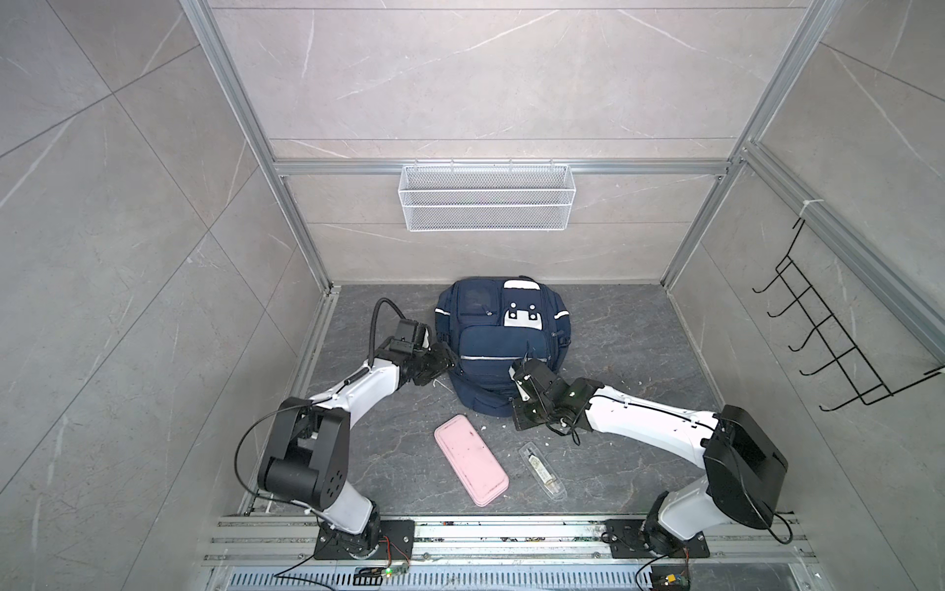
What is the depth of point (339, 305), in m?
1.177
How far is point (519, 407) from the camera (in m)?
0.756
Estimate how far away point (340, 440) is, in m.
0.460
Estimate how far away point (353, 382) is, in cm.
55.0
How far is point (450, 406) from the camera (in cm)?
94.4
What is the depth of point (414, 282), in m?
1.241
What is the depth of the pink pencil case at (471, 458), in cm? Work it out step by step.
Actual size: about 21.2 cm
Edges: (446, 419), (496, 498)
Size in the image = sqrt((496 - 446)^2 + (498 - 419)^2) = 93 px
Focal length: about 360 px
Depth = focal length * actual size / size in the image = 360 * 21.2 / 93 = 82.1 cm
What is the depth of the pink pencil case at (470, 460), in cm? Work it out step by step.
Actual size: about 8.8 cm
Edges: (454, 470), (487, 449)
Size in the image = sqrt((487 - 454)^2 + (470 - 449)^2) = 39 px
Depth = focal length * actual size / size in the image = 360 * 8.8 / 39 = 81.2 cm
